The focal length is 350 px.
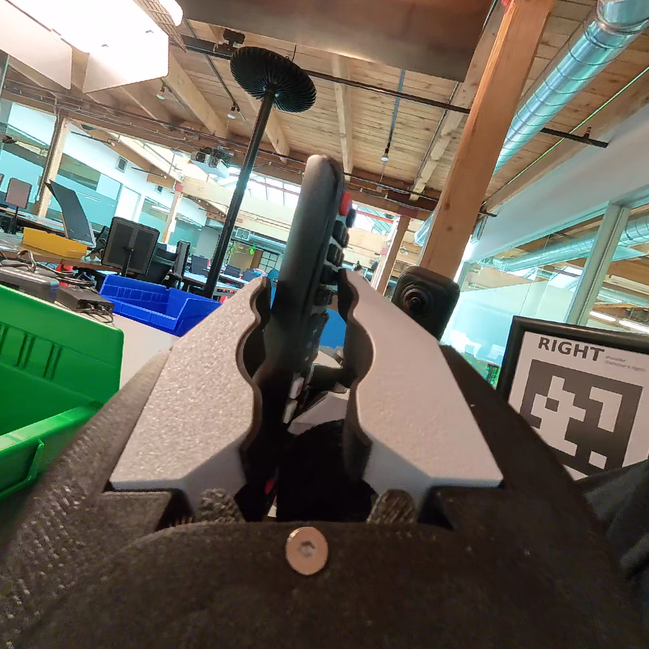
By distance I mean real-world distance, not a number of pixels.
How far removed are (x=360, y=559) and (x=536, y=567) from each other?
0.086 ft

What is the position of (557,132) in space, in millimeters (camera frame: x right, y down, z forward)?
(1965, -1644, 3036)

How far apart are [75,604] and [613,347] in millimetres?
683

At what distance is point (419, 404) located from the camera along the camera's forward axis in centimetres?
7.9

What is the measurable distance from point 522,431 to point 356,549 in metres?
0.04

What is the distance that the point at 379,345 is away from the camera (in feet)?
0.31

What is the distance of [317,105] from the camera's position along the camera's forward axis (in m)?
4.32

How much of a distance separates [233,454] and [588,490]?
40.7 cm

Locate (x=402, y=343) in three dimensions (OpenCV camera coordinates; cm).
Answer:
(2.1, 0.5, 9.6)

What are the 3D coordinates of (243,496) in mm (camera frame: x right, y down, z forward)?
(-31, 64, 131)

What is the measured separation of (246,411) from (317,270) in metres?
0.06

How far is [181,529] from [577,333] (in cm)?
68.4

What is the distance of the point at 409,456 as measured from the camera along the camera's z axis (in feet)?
0.22

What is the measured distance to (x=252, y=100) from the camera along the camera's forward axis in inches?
182.79

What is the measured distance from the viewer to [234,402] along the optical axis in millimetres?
78

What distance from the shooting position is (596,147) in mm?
3142

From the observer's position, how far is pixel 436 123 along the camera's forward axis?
13.420 feet

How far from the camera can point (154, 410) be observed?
0.08m
